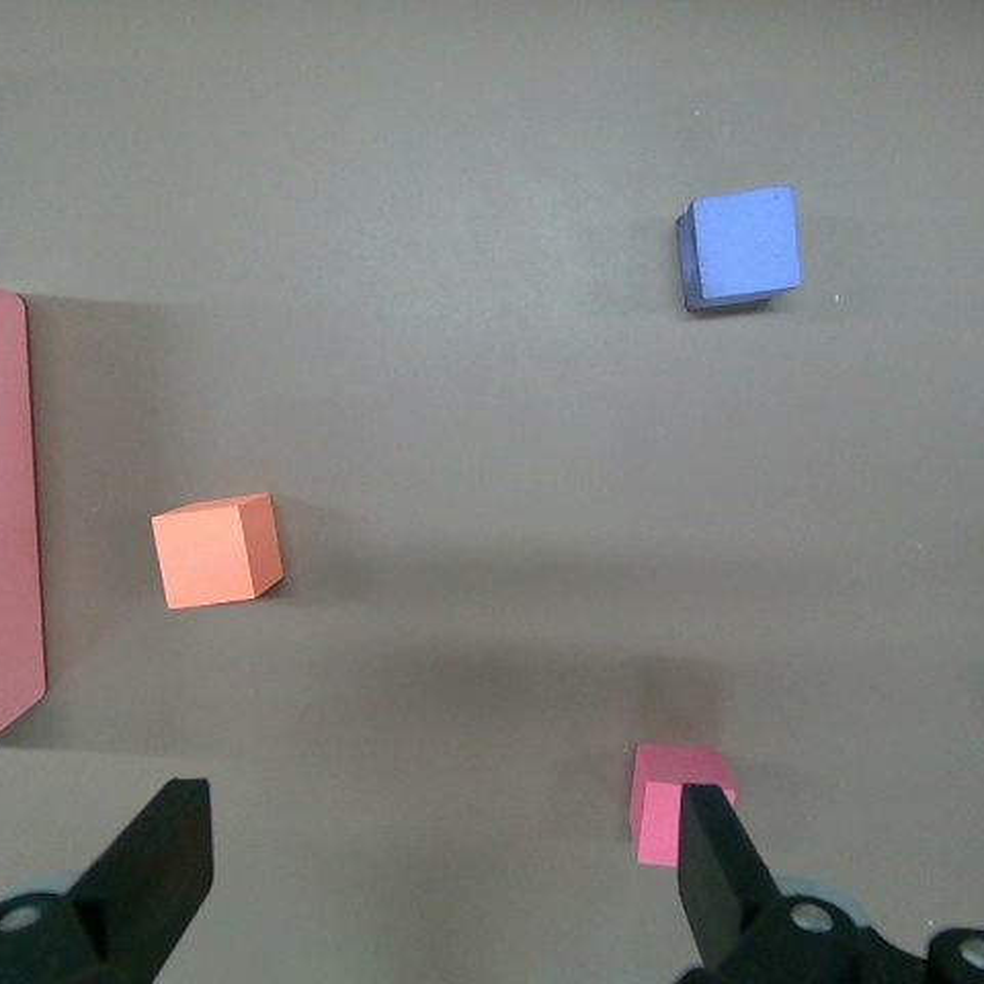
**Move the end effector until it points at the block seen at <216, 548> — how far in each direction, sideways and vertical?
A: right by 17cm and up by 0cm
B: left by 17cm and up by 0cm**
B

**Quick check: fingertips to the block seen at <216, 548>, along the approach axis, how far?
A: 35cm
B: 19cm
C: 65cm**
A

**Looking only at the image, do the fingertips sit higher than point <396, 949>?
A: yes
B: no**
A

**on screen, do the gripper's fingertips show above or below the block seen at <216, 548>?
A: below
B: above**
A

